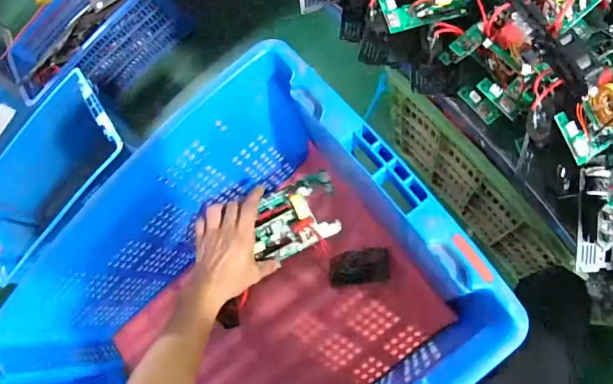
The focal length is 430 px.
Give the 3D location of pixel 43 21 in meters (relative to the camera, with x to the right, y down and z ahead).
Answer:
(-0.971, -0.672, 1.299)

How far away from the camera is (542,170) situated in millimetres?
350

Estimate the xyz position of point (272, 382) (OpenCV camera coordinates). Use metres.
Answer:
(-0.056, 0.302, 0.635)

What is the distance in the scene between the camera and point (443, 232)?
0.353 m

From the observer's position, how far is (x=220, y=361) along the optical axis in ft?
2.158

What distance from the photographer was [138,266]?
1.979ft

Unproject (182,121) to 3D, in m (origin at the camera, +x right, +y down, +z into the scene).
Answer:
(-0.134, -0.079, 0.450)

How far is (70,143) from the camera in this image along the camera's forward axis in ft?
4.034

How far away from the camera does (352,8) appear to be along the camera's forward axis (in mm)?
448

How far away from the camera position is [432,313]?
600mm

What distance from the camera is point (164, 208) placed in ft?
1.800

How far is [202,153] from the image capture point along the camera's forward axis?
51.1cm
